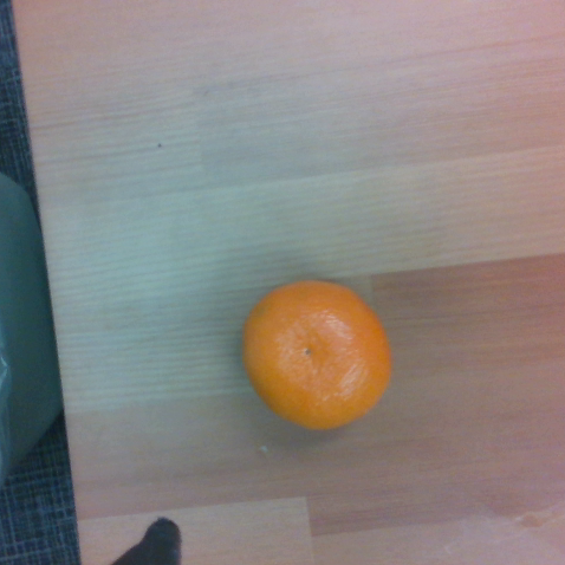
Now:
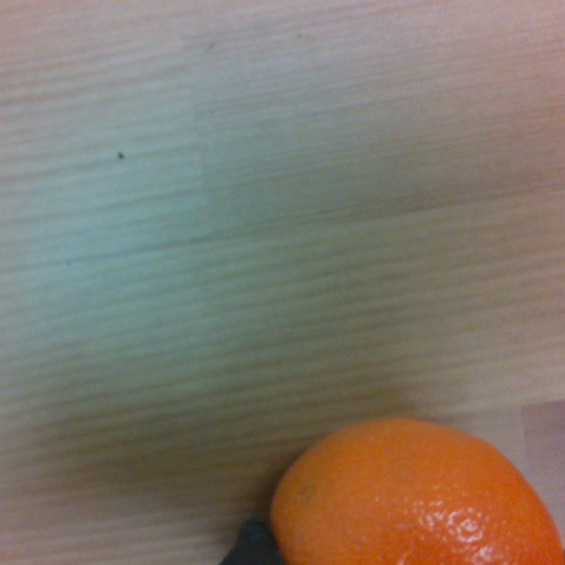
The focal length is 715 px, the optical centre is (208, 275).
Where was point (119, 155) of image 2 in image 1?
[159, 145]
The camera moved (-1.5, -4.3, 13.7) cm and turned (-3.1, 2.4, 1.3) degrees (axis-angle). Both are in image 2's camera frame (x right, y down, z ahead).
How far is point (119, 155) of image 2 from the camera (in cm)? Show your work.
Match in image 1: (159, 145)
Lens distortion: small
With the camera's turn undone = (159, 145) rotated by (3.1, -2.4, -1.3) degrees = (125, 106)
Parallax in y = 106 - 155 = -49 px
Pixels from centre = 106 - 275 = -169 px
Depth = (focal length * move down - pixels from centre * move ahead) / parallax = (715 * (-4.3) - (-169) * 13.7) / (-49) = (-3074.5 - (-2315.3)) / (-49) = -759.2 / (-49) = 15.5 cm
